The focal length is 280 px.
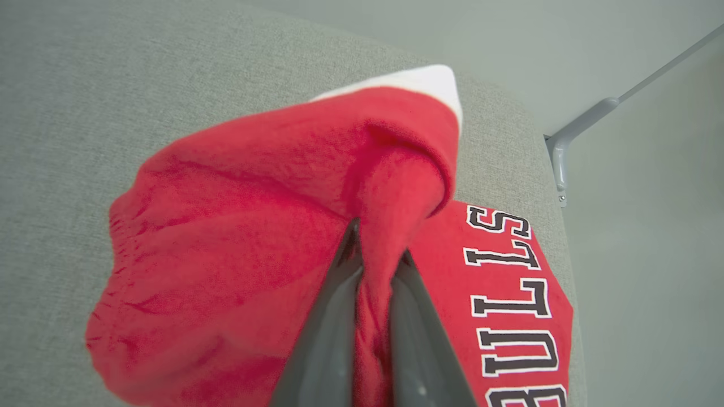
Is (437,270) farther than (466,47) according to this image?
No

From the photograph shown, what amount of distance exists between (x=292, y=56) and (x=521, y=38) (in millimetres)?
479

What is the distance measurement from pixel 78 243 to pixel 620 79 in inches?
33.32

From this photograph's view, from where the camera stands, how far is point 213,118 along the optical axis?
202 millimetres

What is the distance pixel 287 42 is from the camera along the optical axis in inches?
10.20

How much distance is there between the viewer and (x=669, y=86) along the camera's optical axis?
0.54 meters

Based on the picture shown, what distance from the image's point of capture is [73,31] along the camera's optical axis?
20.5cm

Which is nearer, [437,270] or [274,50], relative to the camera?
[437,270]

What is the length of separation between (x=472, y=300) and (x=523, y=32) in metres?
0.55

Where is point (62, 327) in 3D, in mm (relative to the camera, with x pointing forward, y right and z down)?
(137, -157, 66)

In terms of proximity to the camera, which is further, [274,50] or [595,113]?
[595,113]

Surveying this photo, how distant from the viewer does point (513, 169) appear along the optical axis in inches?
10.58

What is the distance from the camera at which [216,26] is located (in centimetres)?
24.5

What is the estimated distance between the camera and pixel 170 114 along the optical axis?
195mm

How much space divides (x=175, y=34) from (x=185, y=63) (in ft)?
0.12

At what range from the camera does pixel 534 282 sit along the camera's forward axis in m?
0.19

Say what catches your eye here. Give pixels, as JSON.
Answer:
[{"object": "garment", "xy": [237, 265]}]

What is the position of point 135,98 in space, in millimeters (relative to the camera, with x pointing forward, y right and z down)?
(193, -161, -74)
